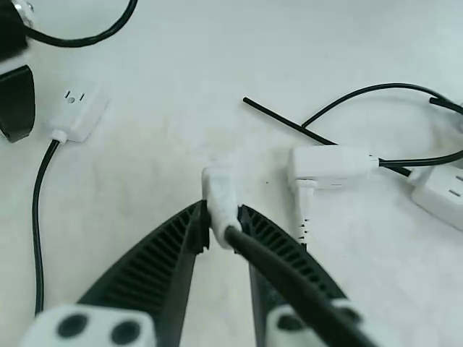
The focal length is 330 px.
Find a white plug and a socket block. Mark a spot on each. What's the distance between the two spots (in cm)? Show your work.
White plug: pixel (219, 197), depth ≈ 13.6 cm
Socket block: pixel (442, 194), depth ≈ 20.2 cm
Gap in the image plane ≈ 13.5 cm
Depth gap = 20.2 - 13.6 = 6.6 cm
Total distance = sqrt(gap in the image plane^2 + depth gap^2) = sqrt(13.5^2 + 6.6^2) = 15.0 cm
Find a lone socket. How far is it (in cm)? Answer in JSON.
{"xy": [76, 113], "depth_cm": 25.9}
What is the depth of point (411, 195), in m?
0.22
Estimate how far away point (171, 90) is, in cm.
28.5
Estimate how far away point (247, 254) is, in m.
0.09
